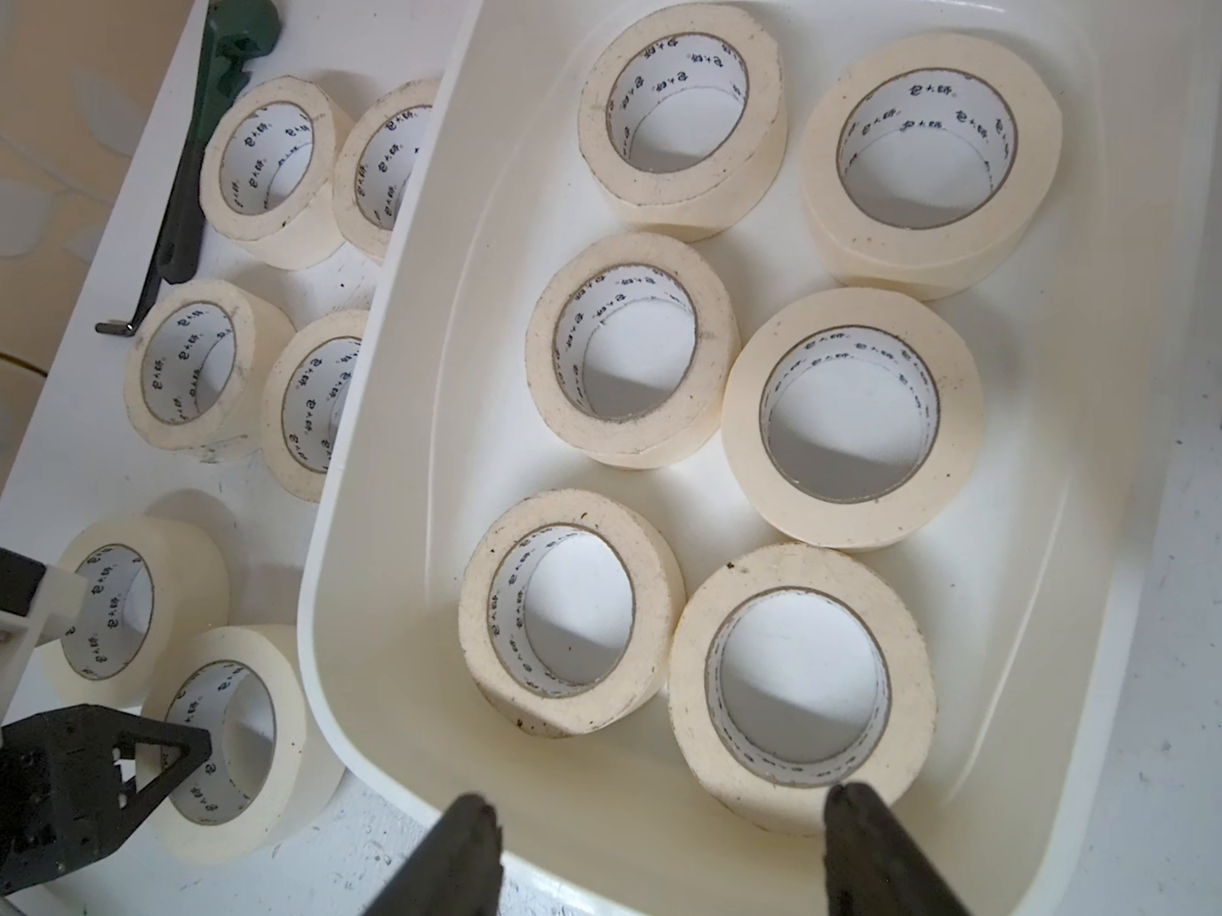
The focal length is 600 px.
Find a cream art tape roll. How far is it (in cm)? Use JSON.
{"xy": [937, 129], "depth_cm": 32.5}
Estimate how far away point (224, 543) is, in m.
0.410
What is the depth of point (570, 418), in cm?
31.8
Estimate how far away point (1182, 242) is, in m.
0.208
